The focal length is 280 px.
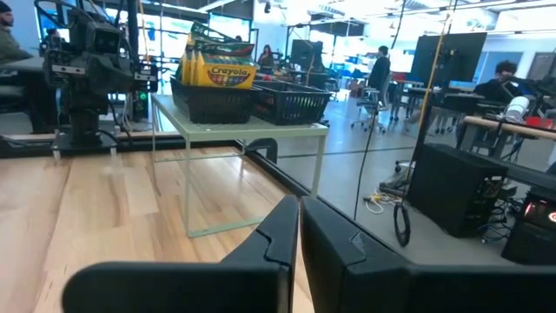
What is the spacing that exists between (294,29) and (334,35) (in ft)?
2.28

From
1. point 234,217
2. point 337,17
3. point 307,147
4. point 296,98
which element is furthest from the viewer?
point 337,17

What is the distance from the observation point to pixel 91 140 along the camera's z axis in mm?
645

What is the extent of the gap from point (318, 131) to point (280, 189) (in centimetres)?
18.0

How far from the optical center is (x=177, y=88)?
1.373 ft

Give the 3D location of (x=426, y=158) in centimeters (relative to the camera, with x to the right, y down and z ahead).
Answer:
(126.4, -0.4, 234.7)

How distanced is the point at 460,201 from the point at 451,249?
0.37m

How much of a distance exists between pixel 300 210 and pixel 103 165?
622mm

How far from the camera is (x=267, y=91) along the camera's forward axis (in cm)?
43.0

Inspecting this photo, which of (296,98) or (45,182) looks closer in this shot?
(296,98)

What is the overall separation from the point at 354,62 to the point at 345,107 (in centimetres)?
77.0

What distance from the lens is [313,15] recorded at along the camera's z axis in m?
4.51

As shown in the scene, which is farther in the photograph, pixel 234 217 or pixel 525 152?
pixel 525 152

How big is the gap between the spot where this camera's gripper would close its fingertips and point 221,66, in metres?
0.33

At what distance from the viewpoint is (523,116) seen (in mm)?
2138

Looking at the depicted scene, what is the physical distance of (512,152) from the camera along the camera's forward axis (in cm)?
239.4

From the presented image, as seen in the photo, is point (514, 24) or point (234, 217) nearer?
point (234, 217)

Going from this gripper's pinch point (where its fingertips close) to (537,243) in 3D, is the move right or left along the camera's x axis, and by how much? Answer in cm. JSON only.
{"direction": "right", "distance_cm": 172.8}

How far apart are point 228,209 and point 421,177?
2332mm

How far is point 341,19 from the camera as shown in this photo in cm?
451.8

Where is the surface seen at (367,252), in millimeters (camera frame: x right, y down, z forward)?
(21, 21, 63)

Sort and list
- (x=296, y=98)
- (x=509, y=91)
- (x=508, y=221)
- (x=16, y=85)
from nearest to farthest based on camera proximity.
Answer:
(x=296, y=98)
(x=16, y=85)
(x=508, y=221)
(x=509, y=91)

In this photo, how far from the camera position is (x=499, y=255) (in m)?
1.98

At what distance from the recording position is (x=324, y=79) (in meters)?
4.79

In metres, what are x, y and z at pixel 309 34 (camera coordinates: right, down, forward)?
(0.554, -2.015, 4.532)

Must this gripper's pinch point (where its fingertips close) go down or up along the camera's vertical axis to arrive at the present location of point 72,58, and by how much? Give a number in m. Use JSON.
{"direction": "up", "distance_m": 0.198}

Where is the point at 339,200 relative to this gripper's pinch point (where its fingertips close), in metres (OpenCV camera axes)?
(0.562, 0.351, 2.416)
